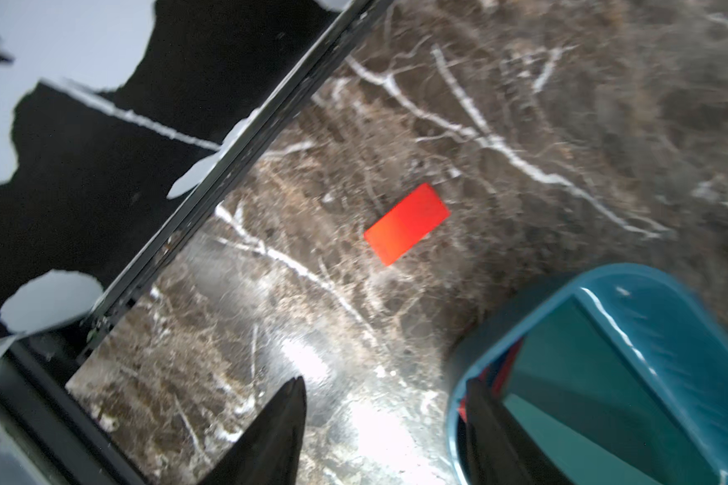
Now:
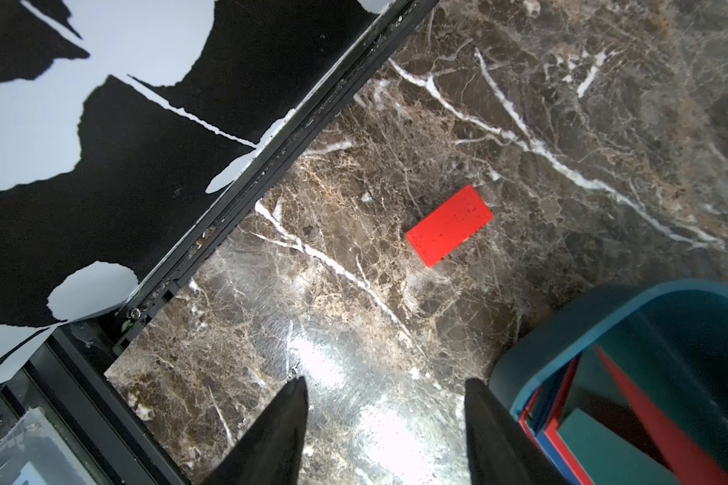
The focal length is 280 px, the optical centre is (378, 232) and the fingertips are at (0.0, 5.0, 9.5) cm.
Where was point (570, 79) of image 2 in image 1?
[527, 74]
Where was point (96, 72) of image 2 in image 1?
[25, 75]
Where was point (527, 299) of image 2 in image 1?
[488, 294]
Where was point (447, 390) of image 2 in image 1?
[413, 387]
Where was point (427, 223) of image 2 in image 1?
[385, 222]
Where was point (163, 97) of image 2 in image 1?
[106, 100]
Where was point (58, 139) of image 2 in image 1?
out of view
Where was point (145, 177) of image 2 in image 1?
[95, 184]
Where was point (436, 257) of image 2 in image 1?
[396, 255]
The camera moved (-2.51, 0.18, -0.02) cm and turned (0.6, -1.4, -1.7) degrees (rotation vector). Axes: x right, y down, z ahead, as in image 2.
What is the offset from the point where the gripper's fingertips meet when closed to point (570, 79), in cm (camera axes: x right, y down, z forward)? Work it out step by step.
Match in image 1: (527, 74)
Lens distortion: small
With the camera's turn undone = (527, 74) rotated by (-0.6, 1.4, 1.7) degrees = (540, 80)
Shift in x = 540 - 570 = -30 px
Pixels from centre = 540 - 378 = 162 px
Depth = (focal length * move right - pixels from centre * move ahead) / shift = (280 * (-2.51) - 162 * (-0.02)) / (-30) = (-702.8 - (-3.24)) / (-30) = -699.56 / (-30) = 23.3 cm
Right of the camera: about 16.1 cm
Down from the camera: about -12.0 cm
Offset = (right, down, depth) - fingertips = (16.1, -12.0, 23.3) - (0.0, 5.0, 9.5) = (16.1, -17.0, 13.8) cm
Between the fingers? no
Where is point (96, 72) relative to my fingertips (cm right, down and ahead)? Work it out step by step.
Match in image 1: (25, 75)
Lens distortion: small
With the camera's turn undone = (25, 75) rotated by (-0.6, 1.4, 1.7) degrees = (49, 73)
Shift in x = 49 - 96 = -47 px
Pixels from centre = 49 - 378 = -329 px
Depth = (focal length * move right - pixels from centre * move ahead) / shift = (280 * (-2.51) - (-329) * (-0.02)) / (-47) = (-702.8 - 6.58) / (-47) = -709.38 / (-47) = 15.1 cm
Right of the camera: about -15.3 cm
Down from the camera: about -8.2 cm
Offset = (right, down, depth) - fingertips = (-15.3, -8.2, 15.1) - (0.0, 5.0, 9.5) = (-15.3, -13.2, 5.6) cm
Between the fingers? no
